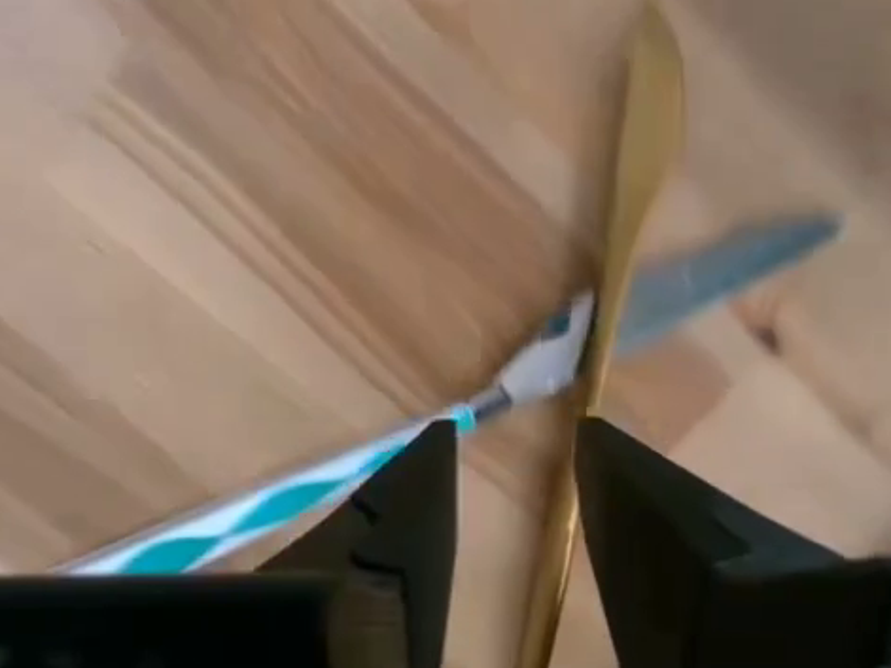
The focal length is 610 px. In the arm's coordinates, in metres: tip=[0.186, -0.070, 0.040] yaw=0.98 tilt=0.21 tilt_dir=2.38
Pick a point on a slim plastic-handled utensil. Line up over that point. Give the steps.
Slim plastic-handled utensil: pixel (687, 282)
Going straight down, the gripper lands at: (495, 377)
Error right in the image ≈ 0.050 m
Error up in the image ≈ 0.025 m
Image right, in the arm's axes = (cos(yaw), sin(yaw)) = (cos(0.98), sin(0.98)) = (0.557, 0.830)
Image up, in the arm's axes = (-sin(yaw), cos(yaw)) = (-0.830, 0.557)
Move = error right × image right + error up × image up = 0.050 × (0.557, 0.830) + 0.025 × (-0.830, 0.557) = (0.007, 0.055) m
Goal = tip + move = (0.186, -0.070) + (0.007, 0.055) = (0.193, -0.015) m
Length of the move = √(0.007² + 0.055²) = 0.055 m
Lined up to begin with (within 0.02 m)? 0.055 ≥ 0.02, so no
